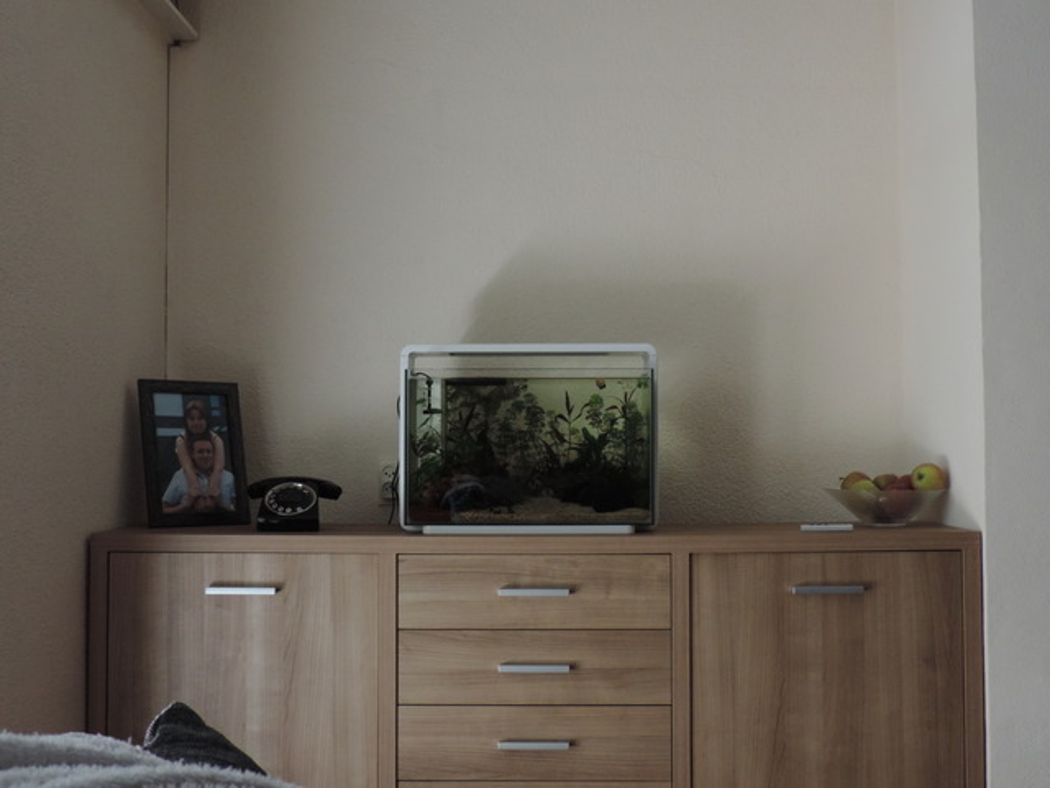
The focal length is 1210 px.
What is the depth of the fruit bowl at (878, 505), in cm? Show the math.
Opposite edges: (826, 492), (945, 493)
Physical size parallel to the image plane ≈ 28.7 cm
Size in the image = √((945 - 826)² + (493 - 492)²) = 119 px
Distance from the camera = focal length × physical size / size in the image = 1210 × 28.7 / 119 = 291.8 cm
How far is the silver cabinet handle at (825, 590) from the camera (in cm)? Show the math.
Opposite edges: (790, 589), (869, 589)
Physical size parallel to the image plane ≈ 17.2 cm
Size in the image = 869 - 790 = 79 px
Distance from the camera = focal length × physical size / size in the image = 1210 × 17.2 / 79 = 263.4 cm
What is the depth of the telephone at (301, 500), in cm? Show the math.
Opposite edges: (247, 492), (342, 492)
Physical size parallel to the image plane ≈ 22.9 cm
Size in the image = 342 - 247 = 95 px
Distance from the camera = focal length × physical size / size in the image = 1210 × 22.9 / 95 = 291.7 cm
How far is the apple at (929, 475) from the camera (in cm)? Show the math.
Opposite edges: (910, 477), (948, 477)
Physical size parallel to the image plane ≈ 9.2 cm
Size in the image = 948 - 910 = 38 px
Distance from the camera = focal length × physical size / size in the image = 1210 × 9.2 / 38 = 292.9 cm
